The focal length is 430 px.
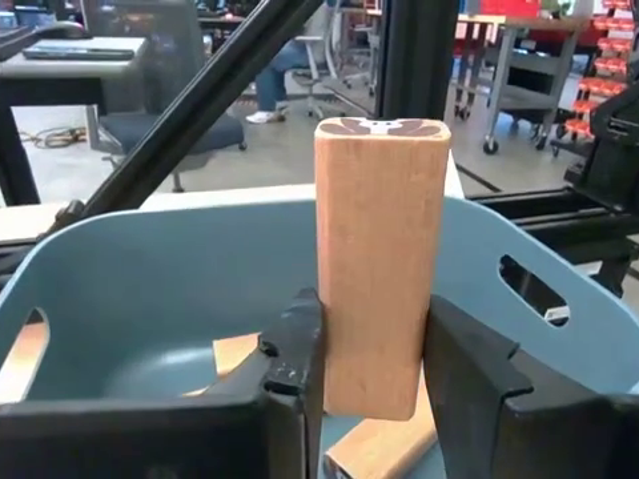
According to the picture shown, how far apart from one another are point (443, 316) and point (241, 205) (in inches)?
5.71

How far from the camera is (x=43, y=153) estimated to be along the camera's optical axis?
113.13 inches

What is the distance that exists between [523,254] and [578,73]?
3.87m

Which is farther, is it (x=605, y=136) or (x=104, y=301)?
(x=605, y=136)

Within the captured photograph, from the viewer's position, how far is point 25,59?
0.73 metres

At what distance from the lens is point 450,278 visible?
0.768 ft

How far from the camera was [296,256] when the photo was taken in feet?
0.75

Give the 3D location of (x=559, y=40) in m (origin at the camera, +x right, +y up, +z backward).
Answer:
(1.823, 1.509, -3.180)

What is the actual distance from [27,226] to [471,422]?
1.273 feet

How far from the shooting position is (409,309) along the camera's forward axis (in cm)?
9.2

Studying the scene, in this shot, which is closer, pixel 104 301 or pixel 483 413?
pixel 483 413

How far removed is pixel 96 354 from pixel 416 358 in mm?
163

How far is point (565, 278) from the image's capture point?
6.66 inches

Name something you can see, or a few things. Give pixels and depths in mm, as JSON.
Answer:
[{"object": "teal tray", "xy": [108, 288], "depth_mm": 203}, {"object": "tan block", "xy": [382, 266], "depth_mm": 89}]

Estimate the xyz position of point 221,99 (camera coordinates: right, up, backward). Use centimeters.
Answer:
(-5.1, 7.3, -22.8)

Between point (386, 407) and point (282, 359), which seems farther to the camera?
point (386, 407)

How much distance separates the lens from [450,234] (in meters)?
0.23

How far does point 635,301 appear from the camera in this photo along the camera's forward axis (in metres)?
1.63
